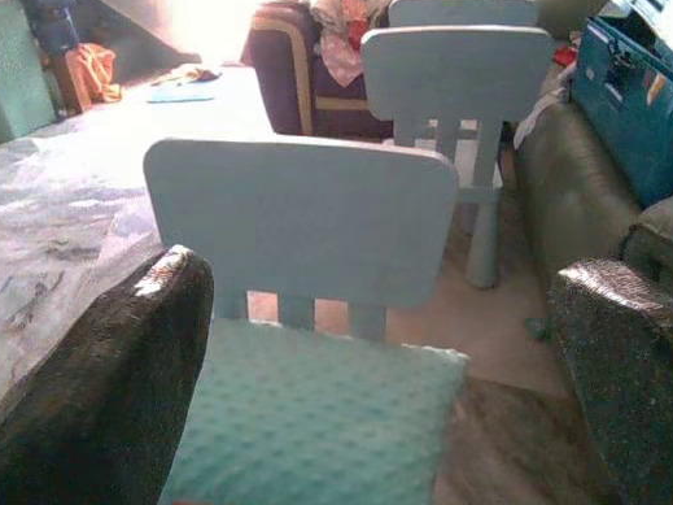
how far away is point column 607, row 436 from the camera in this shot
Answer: 8.4 centimetres
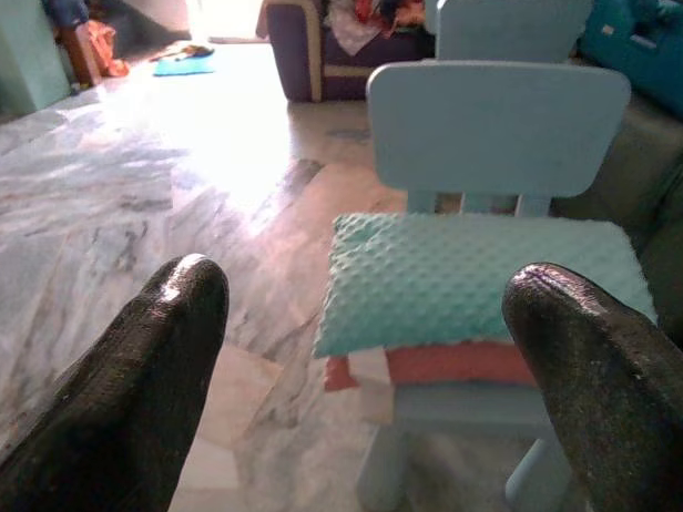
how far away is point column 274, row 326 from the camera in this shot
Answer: 109.9 centimetres
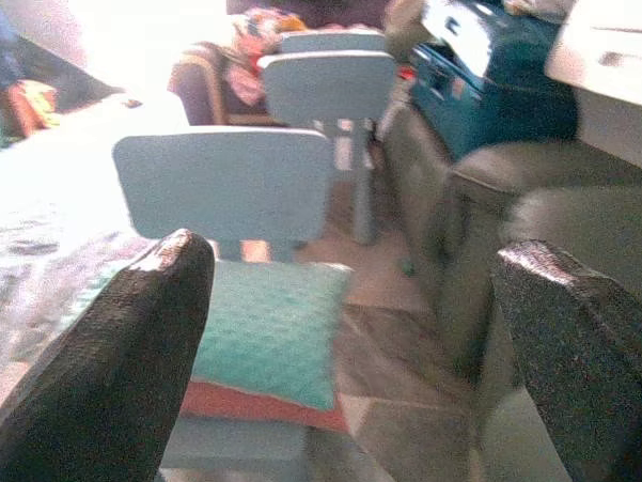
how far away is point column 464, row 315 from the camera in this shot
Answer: 89.9 centimetres
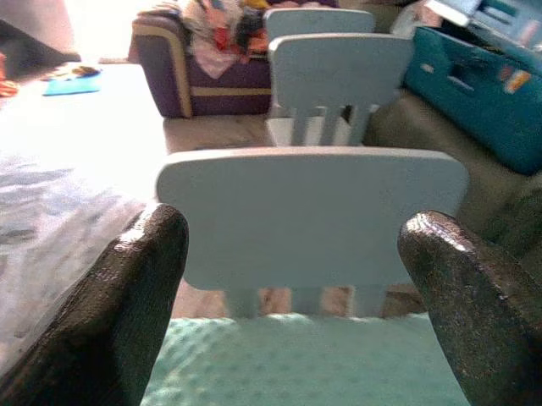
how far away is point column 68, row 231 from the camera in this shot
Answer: 119.0 centimetres
